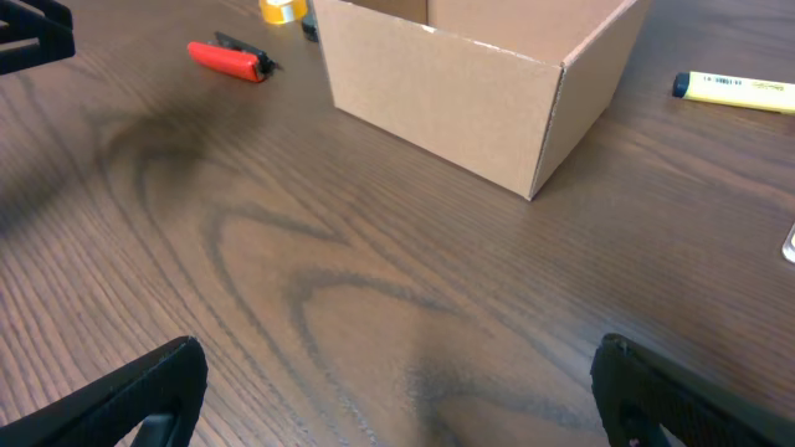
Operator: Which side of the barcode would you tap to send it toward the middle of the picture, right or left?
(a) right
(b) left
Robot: a
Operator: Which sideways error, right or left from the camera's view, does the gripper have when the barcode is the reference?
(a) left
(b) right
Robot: a
